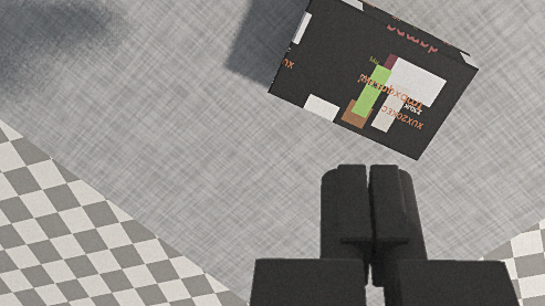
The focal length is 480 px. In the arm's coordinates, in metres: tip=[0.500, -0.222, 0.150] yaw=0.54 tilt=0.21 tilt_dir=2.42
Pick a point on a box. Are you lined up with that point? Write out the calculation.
Box: pixel (371, 72)
Spot straight below the gripper: (364, 75)
Offset right in the picture: about 0.003 m
Offset up in the picture: about 0.002 m
Picture right, in the arm's axes = (cos(yaw), sin(yaw)) = (cos(0.54), sin(0.54)) = (0.858, 0.514)
Picture up, in the arm's axes = (-sin(yaw), cos(yaw)) = (-0.514, 0.858)
Move = offset right * picture right + offset up * picture up = 0.003 * (0.858, 0.514) + 0.002 * (-0.514, 0.858) = (0.002, 0.003) m
New position = tip + move = (0.500, -0.222) + (0.002, 0.003) = (0.502, -0.219) m
Length of the move = sqrt(0.002^2 + 0.003^2) = 0.004 m
Lined up (within 0.02 m)? 0.004 < 0.02, so yes
